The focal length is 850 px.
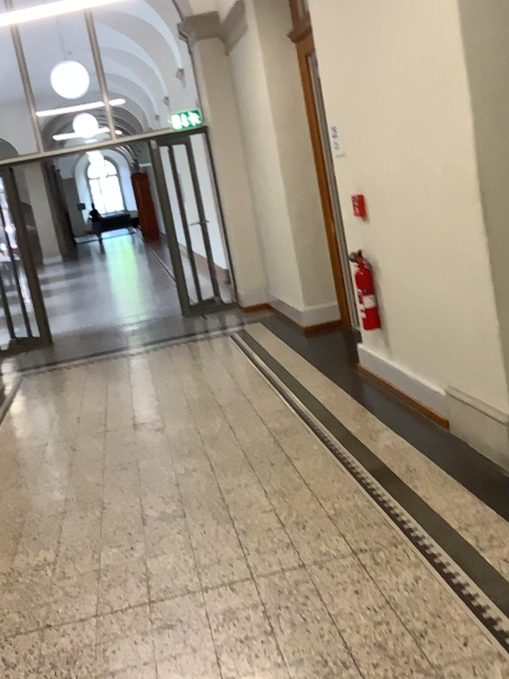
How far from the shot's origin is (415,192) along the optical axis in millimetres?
4366

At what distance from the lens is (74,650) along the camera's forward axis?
9.73 ft

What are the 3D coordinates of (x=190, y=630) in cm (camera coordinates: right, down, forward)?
(-22, 101, 297)

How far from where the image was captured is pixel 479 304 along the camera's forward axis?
3.84 meters

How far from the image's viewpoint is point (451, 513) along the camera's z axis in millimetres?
3528

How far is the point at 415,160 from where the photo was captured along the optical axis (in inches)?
168

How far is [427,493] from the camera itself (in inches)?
148

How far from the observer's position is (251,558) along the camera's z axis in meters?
3.45

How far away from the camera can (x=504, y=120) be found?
3628 mm

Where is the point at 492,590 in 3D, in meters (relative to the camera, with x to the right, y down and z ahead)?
(0.78, 0.82, 2.87)

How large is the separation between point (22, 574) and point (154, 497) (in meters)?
0.84

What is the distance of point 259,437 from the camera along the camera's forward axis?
4.99 meters

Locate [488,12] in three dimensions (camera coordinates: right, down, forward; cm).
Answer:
(96, -135, 354)
